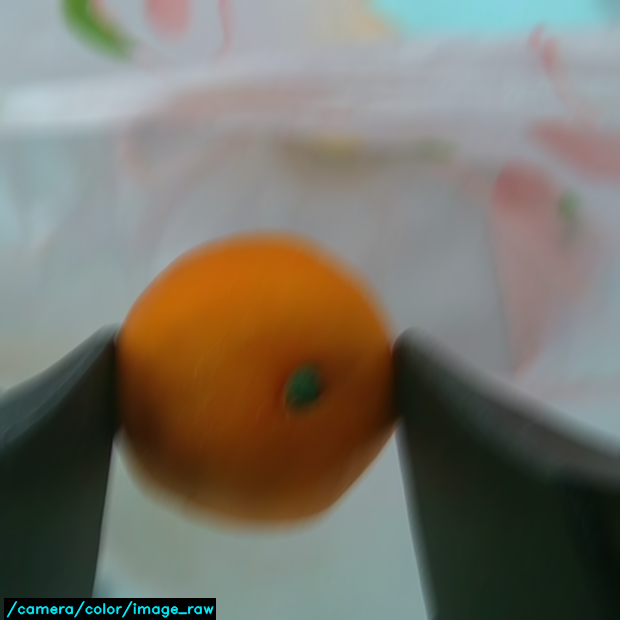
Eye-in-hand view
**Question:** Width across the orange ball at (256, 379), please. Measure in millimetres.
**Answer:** 64 millimeters

